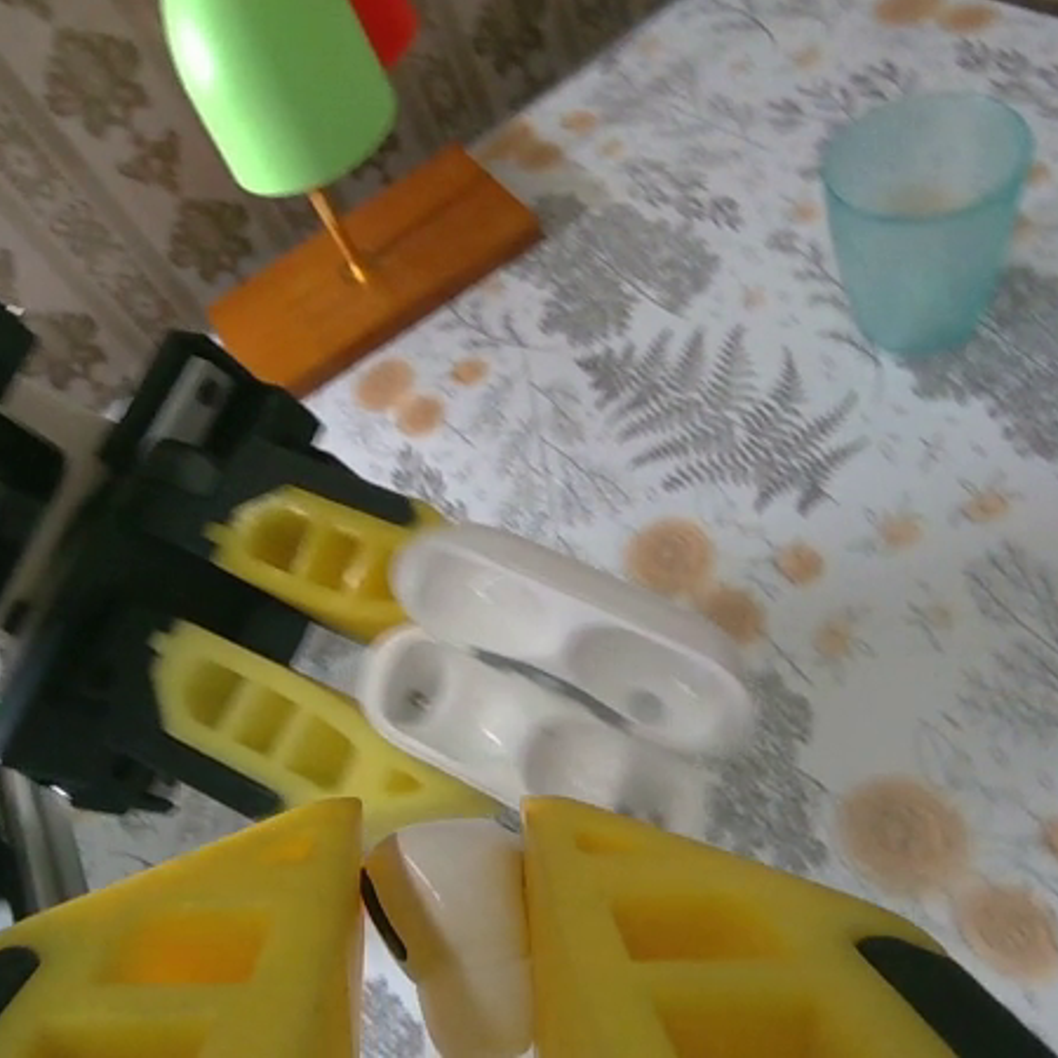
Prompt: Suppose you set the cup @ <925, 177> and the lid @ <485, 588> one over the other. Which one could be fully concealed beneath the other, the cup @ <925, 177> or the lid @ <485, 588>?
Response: the lid

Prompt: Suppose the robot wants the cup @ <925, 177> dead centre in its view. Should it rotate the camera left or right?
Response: right

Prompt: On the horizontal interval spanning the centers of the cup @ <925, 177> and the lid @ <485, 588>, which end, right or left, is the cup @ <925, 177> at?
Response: right

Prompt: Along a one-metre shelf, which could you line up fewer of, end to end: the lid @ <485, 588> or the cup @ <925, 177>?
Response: the cup

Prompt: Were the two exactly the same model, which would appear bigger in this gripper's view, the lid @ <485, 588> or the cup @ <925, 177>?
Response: the lid

